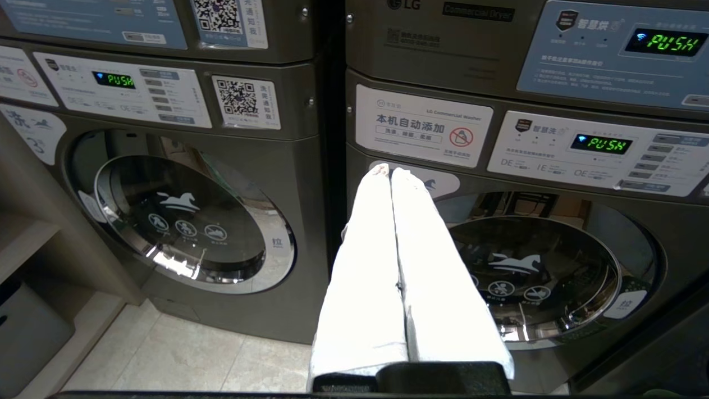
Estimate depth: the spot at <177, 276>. about 1018 mm
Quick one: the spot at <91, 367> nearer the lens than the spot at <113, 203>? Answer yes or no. no
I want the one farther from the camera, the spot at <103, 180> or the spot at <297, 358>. the spot at <297, 358>
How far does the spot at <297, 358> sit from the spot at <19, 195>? about 900 mm
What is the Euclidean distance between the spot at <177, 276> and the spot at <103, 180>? about 324 mm
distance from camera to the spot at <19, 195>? about 952 mm
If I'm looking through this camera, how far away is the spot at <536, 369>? about 995 mm
